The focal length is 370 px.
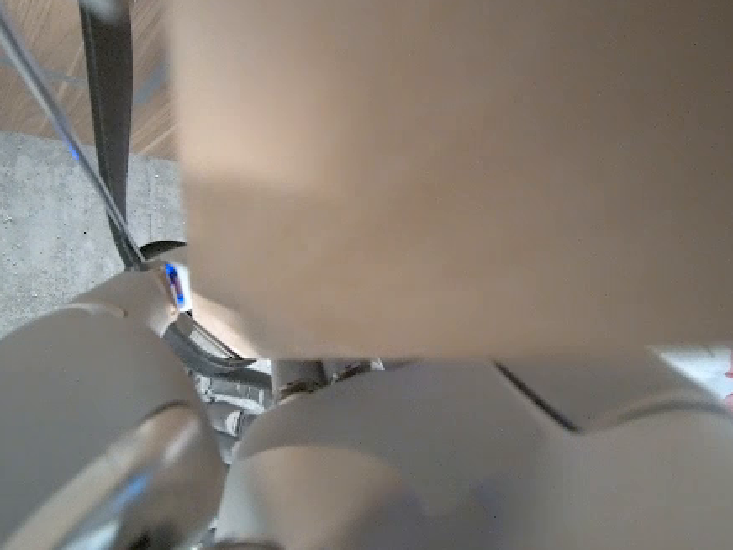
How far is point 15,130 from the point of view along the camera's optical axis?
544 mm

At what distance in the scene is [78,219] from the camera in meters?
0.616

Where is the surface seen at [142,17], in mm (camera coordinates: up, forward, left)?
(247, 364, 235)

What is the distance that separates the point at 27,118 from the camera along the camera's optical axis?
514mm

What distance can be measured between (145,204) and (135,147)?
103 millimetres

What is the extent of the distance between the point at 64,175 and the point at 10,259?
0.162 meters

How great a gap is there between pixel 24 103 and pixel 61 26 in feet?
0.682

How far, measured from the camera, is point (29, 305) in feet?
1.806

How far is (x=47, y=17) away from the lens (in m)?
0.341

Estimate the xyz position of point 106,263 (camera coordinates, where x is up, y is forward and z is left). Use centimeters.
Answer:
(2.1, 64.8, 49.5)

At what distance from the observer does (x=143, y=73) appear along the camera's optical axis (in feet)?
1.491

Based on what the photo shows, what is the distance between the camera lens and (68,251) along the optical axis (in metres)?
0.601

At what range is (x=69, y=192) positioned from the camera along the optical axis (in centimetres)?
60.9

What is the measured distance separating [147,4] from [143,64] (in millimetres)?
108

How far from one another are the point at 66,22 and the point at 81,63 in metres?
0.070

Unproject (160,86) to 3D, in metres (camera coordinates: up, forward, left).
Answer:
(0.242, 0.490, 0.289)

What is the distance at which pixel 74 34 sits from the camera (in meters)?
0.369
